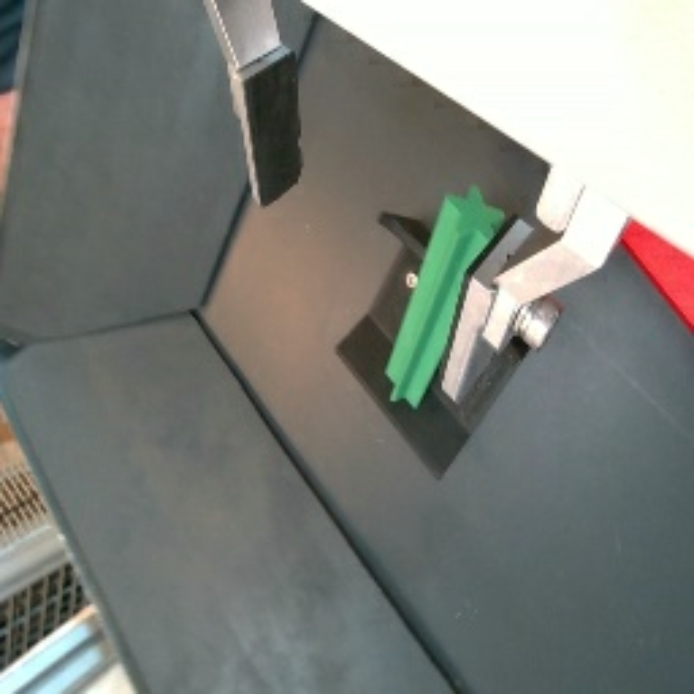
Please verify whether the lens is less than 20 centimetres from the spot at (405, 272). Reply YES or NO. -> NO
How much distance separates the camera from the spot at (524, 581)? Use a full sentence. -> Measured from the camera, the spot at (524, 581) is 34.4 centimetres away.
Identify the one closer to the camera: the spot at (410, 548) or the spot at (28, 497). Use a full sentence. -> Comparing how far the spot at (410, 548) and the spot at (28, 497) are from the camera, the nearer is the spot at (410, 548).
How far off is the spot at (291, 164) from whoever took this picture? Use a full sentence. -> Measured from the camera, the spot at (291, 164) is 16.2 centimetres away.
Compute the depth of the spot at (191, 421) in camera coordinates. Use a full sentence. -> In camera coordinates, the spot at (191, 421) has a depth of 45.8 centimetres.
For this image, determine the depth of the spot at (229, 291). Use a full sentence. -> Judging by eye, the spot at (229, 291) is 47.6 centimetres from the camera.
How much distance lies between the spot at (291, 164) and the spot at (410, 548), point to point? Use a full sentence. -> Going straight from the spot at (291, 164) to the spot at (410, 548) covers 31.5 centimetres.
